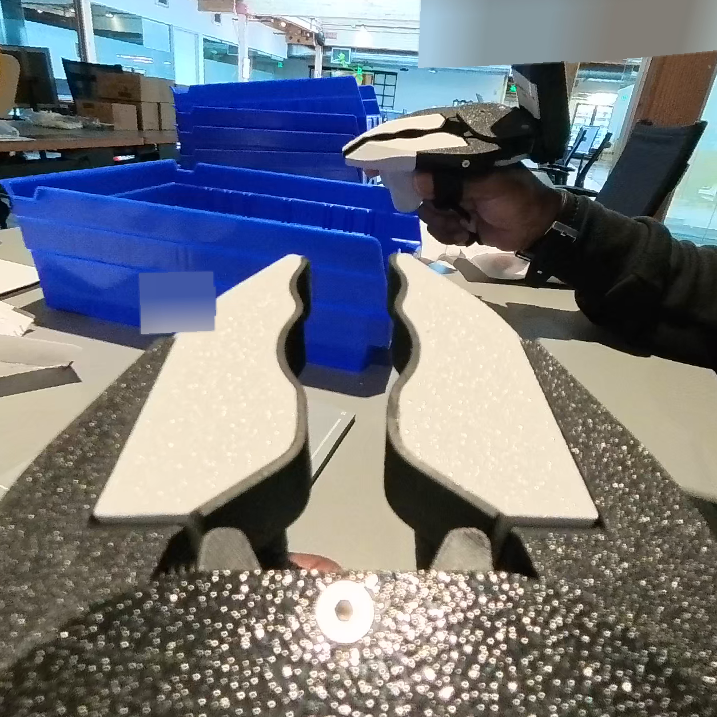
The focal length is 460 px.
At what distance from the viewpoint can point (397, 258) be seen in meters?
0.119

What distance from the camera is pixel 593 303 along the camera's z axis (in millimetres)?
416

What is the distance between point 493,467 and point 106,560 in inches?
2.09

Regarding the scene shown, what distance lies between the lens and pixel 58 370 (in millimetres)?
296

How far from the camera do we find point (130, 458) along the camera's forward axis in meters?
0.072

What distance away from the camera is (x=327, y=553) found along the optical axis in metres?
0.206

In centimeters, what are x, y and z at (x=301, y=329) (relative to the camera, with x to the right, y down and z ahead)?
(-1.3, -0.7, 10.2)

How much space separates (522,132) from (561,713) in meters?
0.365

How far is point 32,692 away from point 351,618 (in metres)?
0.031

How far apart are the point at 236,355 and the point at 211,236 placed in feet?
0.761

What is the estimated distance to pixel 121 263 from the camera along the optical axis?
32.5cm

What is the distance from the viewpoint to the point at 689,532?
0.213ft

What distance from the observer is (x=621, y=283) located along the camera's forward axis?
390 millimetres

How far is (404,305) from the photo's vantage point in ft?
0.338

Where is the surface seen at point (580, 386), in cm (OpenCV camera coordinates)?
(4.0, 0.4, 8.5)

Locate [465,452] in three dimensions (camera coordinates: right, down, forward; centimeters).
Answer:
(1.6, 1.4, 7.4)
